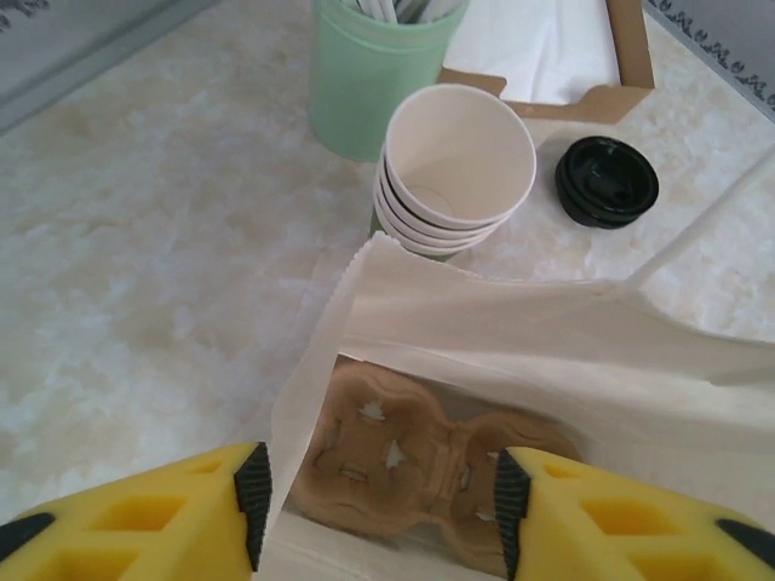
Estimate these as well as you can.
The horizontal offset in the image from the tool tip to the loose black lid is 211 millimetres right.
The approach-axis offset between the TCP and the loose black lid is 377 millimetres.
